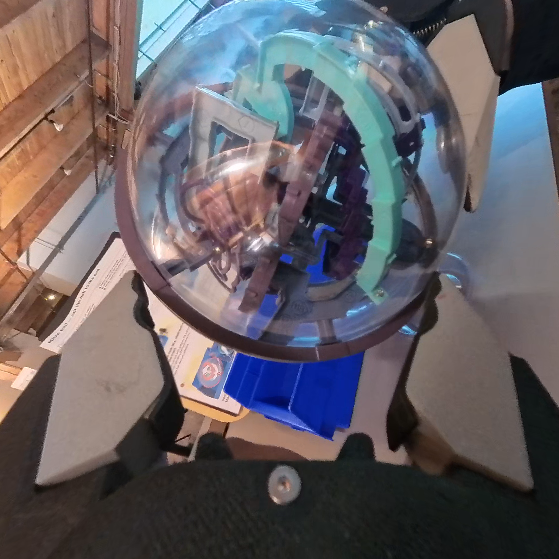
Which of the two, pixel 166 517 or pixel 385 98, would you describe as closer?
pixel 166 517

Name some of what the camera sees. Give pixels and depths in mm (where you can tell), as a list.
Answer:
- clear round stand (458,271)
- maze ball (290,169): 100 mm
- white table (516,242): 283 mm
- printed instruction sheet (198,362): 533 mm
- blue bin (297,388): 307 mm

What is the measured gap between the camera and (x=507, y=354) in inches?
3.07

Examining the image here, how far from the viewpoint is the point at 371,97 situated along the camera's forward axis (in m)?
0.09

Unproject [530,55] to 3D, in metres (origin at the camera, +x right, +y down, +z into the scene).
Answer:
(0.202, -0.179, 0.226)

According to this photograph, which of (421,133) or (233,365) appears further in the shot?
(233,365)

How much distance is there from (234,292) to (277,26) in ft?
0.31

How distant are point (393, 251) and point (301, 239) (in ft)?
0.11

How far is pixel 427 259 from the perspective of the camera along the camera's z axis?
111 millimetres

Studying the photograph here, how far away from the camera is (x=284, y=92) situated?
9.9 cm

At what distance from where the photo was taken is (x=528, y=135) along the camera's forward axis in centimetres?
33.3

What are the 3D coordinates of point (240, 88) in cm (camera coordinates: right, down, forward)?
(-1.3, -6.6, 10.1)

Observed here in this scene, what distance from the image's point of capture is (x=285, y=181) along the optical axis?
3.95 inches

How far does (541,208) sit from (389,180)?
29.5cm

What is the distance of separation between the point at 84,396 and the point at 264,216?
2.89 inches

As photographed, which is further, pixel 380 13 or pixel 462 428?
pixel 380 13

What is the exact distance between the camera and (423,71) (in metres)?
0.10

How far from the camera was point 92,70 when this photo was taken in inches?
169.82
